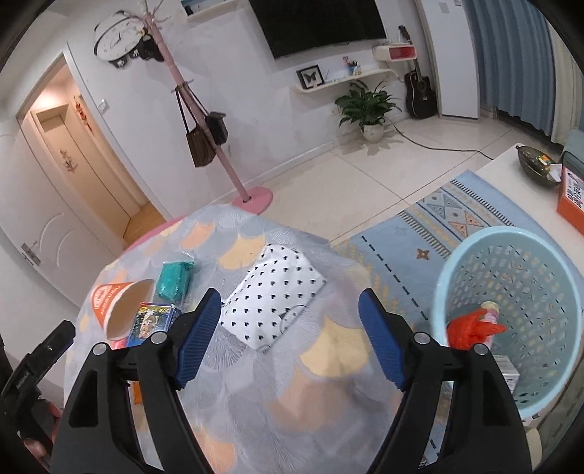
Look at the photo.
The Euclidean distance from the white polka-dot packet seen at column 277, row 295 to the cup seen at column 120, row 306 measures 190 millimeters.
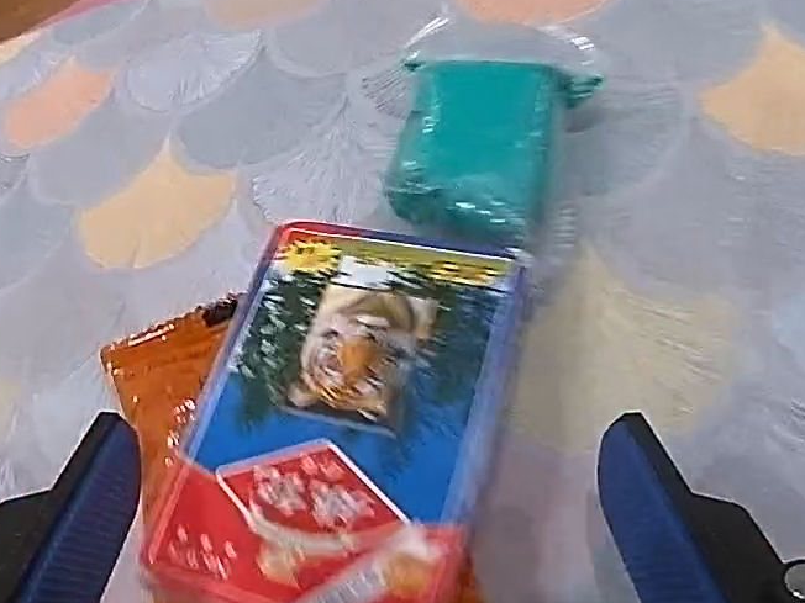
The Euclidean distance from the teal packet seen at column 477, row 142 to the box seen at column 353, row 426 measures 73 millimeters.
